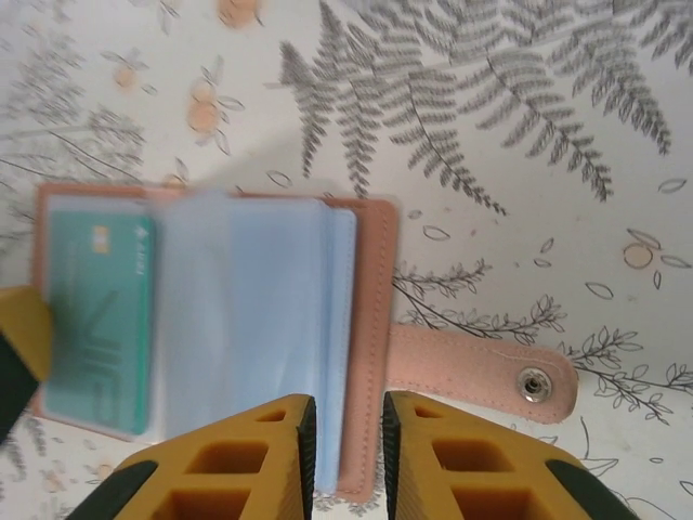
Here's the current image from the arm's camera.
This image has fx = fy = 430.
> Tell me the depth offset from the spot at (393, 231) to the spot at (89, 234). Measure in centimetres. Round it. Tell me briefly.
Around 3 centimetres deeper.
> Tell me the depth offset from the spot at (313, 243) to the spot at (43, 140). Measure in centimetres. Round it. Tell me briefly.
Around 4 centimetres deeper.
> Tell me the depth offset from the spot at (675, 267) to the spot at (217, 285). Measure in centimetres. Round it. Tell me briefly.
Around 4 centimetres deeper.
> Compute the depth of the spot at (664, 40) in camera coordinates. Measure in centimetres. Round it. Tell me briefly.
Estimated at 12 centimetres.
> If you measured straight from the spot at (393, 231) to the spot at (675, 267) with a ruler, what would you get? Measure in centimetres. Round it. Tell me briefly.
Looks like 8 centimetres.
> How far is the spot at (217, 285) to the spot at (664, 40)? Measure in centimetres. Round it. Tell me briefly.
Best guess: 16 centimetres.
